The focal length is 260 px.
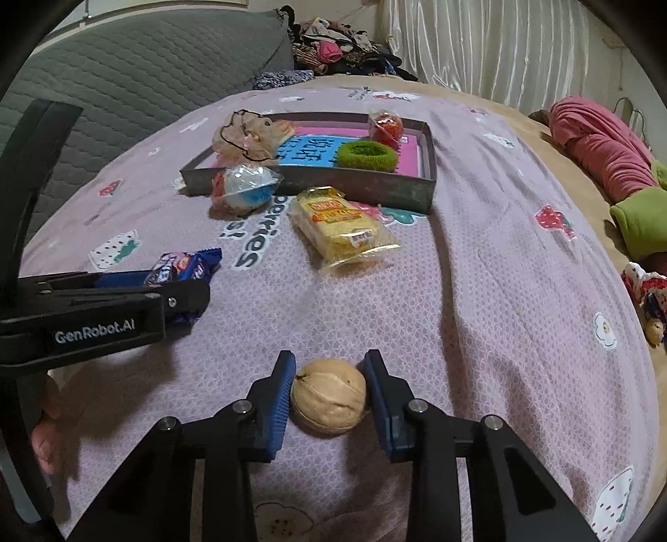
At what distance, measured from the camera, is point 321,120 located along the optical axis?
0.379m

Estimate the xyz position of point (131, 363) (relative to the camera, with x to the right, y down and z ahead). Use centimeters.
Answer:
(-13.1, 4.7, 12.5)

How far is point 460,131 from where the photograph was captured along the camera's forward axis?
0.375 m

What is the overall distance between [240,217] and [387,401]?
0.217 m

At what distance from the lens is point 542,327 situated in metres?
0.128

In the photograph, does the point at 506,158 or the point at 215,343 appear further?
the point at 506,158

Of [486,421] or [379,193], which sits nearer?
[486,421]

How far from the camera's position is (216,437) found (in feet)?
0.192

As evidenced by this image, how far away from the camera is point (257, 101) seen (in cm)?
57.1

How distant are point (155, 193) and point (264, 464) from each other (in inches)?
14.30

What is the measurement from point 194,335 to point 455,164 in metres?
0.352

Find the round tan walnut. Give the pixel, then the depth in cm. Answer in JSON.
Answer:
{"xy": [328, 396], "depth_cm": 9.1}

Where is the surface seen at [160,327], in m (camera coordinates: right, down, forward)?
(-0.071, 0.015, 0.088)

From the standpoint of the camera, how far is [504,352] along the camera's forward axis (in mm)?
113

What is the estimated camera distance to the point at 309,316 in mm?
147

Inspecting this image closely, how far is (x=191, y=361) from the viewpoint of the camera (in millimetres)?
130

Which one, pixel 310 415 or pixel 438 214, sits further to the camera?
pixel 438 214

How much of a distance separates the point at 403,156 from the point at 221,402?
1.107ft
